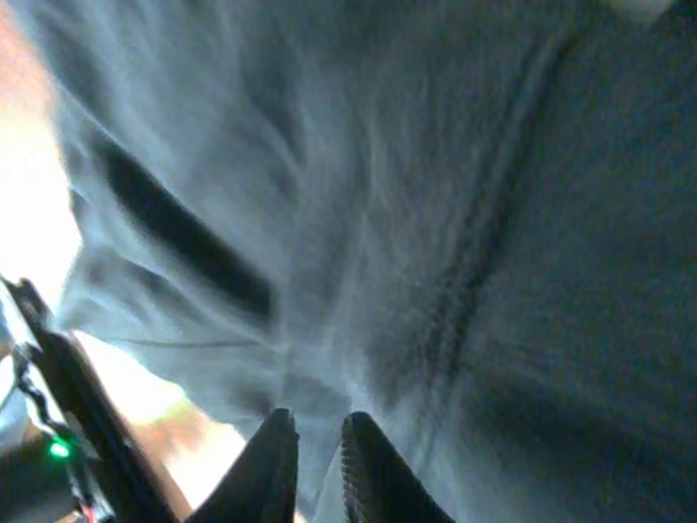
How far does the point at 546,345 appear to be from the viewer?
9.8 cm

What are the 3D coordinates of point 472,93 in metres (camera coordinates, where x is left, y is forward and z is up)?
(-0.024, 0.094, 0.033)

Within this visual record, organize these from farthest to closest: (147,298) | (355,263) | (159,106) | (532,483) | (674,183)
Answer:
(147,298) → (159,106) → (355,263) → (532,483) → (674,183)

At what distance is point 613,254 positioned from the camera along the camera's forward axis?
3.45 inches

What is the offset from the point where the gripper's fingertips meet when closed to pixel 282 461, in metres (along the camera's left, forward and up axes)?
(0.004, -0.024, 0.004)

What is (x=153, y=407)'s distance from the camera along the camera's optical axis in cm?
27.8

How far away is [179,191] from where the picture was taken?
0.16 meters

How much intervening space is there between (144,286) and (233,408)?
0.223 feet

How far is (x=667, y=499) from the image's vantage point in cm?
8.9

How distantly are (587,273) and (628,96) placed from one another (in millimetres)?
32

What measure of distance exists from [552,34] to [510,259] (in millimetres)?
42

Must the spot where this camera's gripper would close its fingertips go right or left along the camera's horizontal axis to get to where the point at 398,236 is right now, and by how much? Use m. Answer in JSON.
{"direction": "right", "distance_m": 0.018}

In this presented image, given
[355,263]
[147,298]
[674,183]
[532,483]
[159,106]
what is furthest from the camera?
[147,298]

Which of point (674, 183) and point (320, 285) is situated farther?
point (320, 285)

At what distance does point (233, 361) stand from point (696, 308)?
0.475ft

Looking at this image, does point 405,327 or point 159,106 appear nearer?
point 405,327

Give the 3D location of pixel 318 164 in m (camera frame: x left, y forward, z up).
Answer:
(0.008, 0.124, 0.025)

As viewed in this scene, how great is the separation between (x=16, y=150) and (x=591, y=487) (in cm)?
43.1

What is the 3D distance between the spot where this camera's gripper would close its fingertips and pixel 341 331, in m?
0.04

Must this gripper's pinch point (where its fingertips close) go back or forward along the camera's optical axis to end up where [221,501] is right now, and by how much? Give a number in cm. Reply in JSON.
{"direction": "back", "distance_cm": 3.7}

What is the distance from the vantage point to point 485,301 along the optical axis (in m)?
0.10

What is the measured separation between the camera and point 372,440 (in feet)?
0.25

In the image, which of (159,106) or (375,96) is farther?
(159,106)

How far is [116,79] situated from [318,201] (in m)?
0.10

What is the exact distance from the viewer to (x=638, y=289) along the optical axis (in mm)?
86

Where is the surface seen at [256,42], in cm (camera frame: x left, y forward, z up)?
(2.4, 11.9, 5.6)

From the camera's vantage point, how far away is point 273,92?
123 mm
